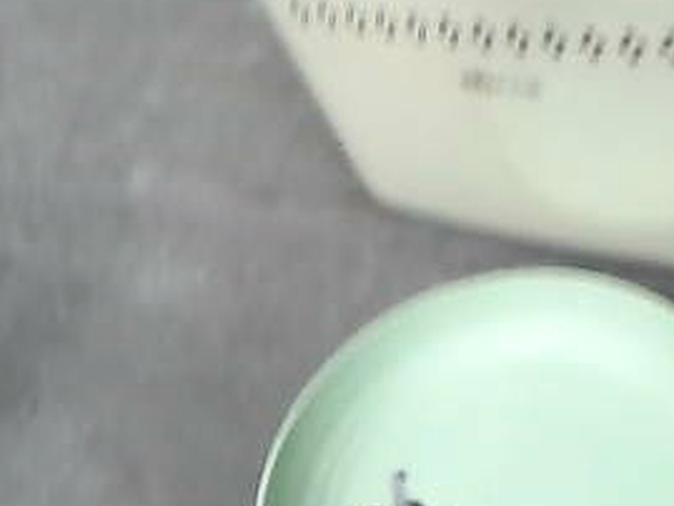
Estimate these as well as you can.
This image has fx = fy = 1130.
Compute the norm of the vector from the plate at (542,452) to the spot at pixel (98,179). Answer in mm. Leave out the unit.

313

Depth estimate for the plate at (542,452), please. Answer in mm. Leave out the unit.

441

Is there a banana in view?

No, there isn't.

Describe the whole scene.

A pale green round dish sits at the lower right on a grey surface, with a small dark mark or item visible in it at the bottom edge. Above it is part of a cream-coloured object with a row of dark marks along it. The image is rather blurry, and the left side is mostly bare surface.

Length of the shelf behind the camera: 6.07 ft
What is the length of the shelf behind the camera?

The shelf behind the camera is 6.07 ft long.

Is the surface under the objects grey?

Yes, it's grey.

